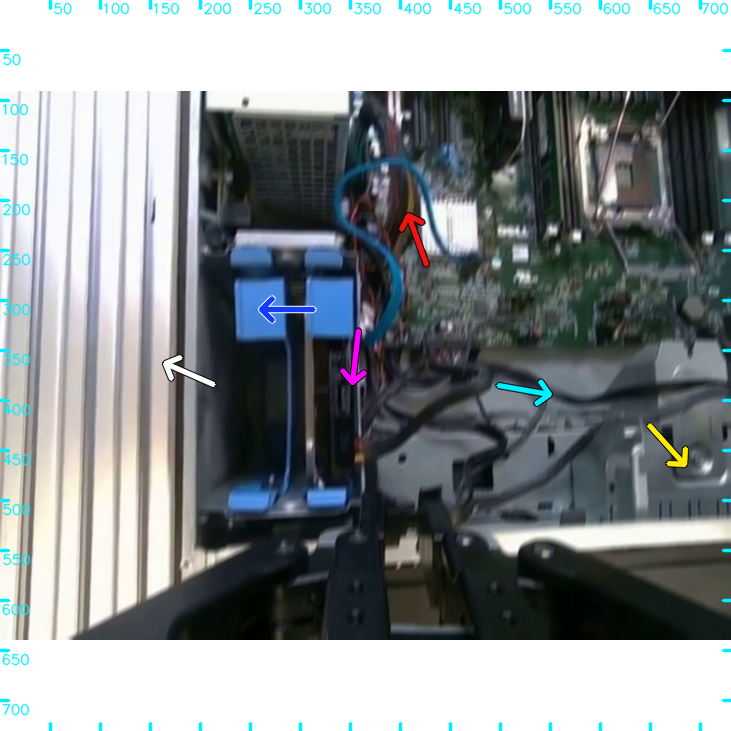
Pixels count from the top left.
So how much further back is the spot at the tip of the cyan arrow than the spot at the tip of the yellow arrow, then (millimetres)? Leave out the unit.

82

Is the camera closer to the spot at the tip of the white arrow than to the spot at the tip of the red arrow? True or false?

false

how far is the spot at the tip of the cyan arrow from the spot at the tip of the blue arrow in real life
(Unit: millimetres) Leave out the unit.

250

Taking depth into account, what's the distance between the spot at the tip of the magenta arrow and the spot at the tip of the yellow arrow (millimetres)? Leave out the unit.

217

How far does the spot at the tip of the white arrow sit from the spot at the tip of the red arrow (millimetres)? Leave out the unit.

208

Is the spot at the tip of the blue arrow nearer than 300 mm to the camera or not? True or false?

true

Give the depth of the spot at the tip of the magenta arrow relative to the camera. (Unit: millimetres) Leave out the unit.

203

